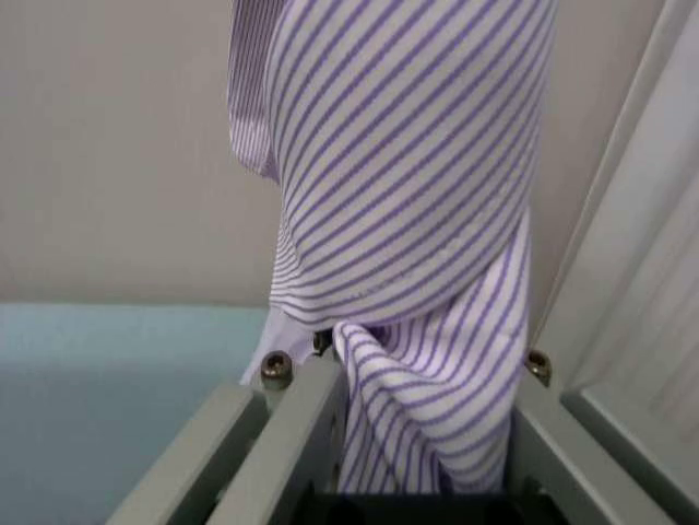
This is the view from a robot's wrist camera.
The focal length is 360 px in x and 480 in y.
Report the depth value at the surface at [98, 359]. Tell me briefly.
Close to 556 mm.
